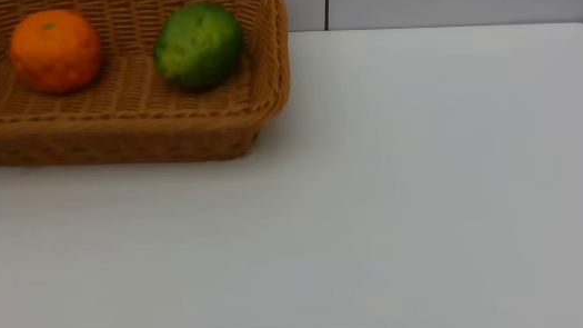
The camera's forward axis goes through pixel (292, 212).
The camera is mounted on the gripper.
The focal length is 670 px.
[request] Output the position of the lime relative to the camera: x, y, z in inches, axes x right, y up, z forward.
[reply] [-3.0, 5.6, 22.0]
